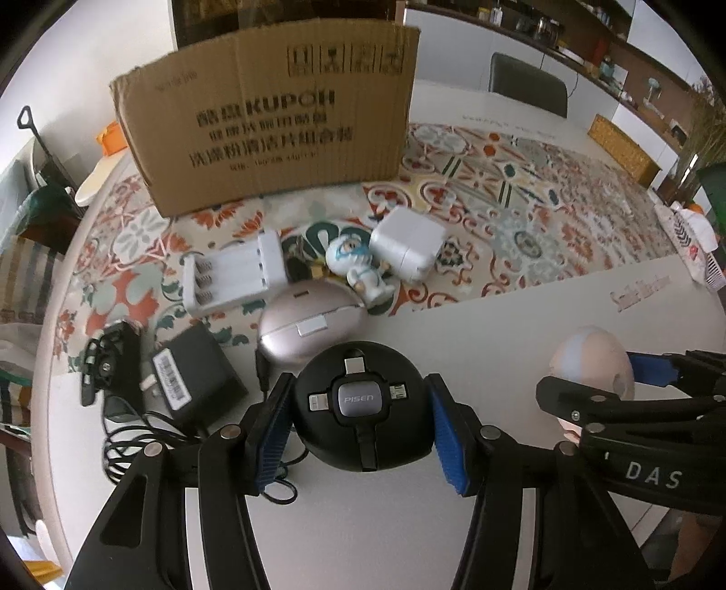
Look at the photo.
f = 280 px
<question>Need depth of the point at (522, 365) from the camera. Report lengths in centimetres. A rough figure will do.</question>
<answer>17 cm</answer>
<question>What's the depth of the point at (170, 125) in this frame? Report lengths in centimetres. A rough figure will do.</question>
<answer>14 cm</answer>
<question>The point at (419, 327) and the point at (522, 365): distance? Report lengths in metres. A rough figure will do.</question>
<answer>0.08 m</answer>
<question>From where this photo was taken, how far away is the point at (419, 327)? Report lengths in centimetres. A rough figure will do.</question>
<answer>18 cm</answer>
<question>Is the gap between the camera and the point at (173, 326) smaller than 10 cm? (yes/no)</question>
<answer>no</answer>
